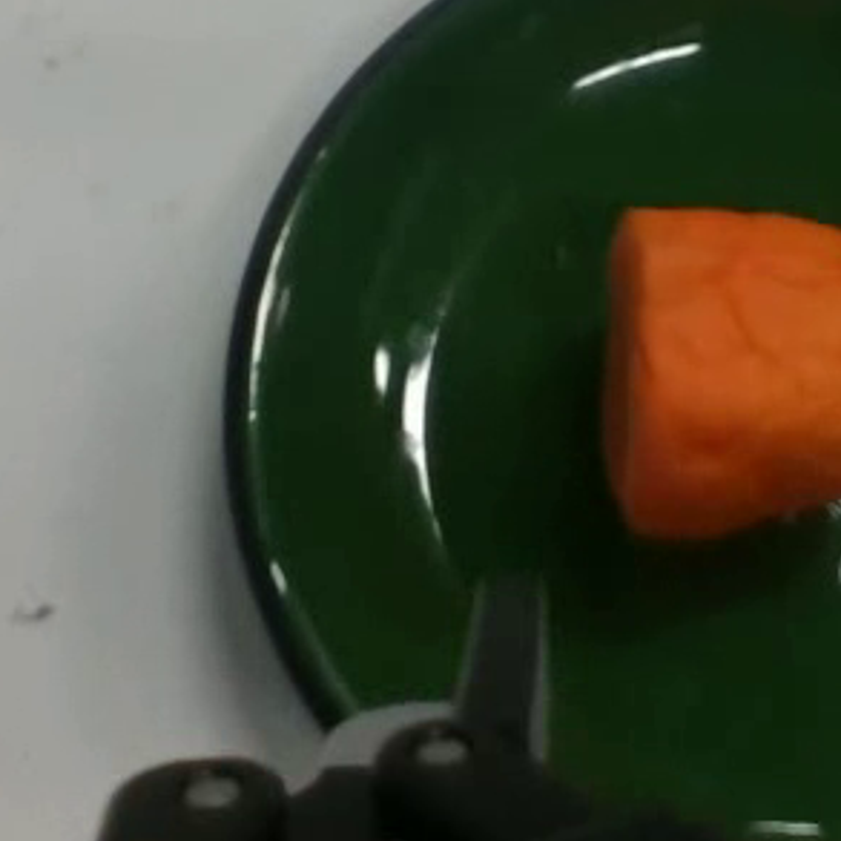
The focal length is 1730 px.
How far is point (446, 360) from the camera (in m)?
0.34
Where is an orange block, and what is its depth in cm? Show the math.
Pixel: (744, 337)
Endpoints: (743, 213), (743, 526)
Size in pixels = 526 - 213 = 313 px
Real size: about 5.7 cm
Depth = focal length * real size / size in pixels = 1730 * 5.7 / 313 = 31.5 cm
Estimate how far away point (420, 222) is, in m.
0.35
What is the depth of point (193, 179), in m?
0.37
